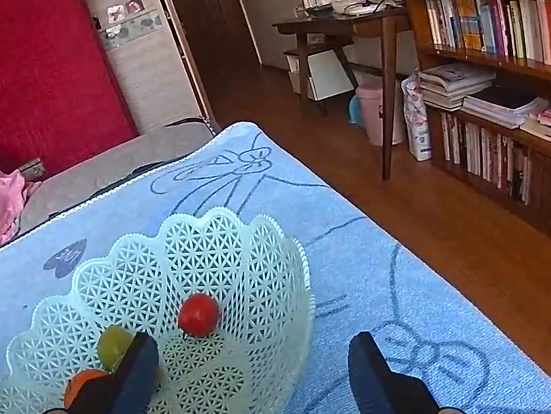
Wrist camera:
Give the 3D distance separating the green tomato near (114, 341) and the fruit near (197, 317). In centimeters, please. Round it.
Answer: 6cm
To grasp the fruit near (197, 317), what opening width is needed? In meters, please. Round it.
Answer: 0.03m
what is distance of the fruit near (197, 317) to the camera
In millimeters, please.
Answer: 251mm
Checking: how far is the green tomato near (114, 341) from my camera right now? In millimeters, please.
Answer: 253mm
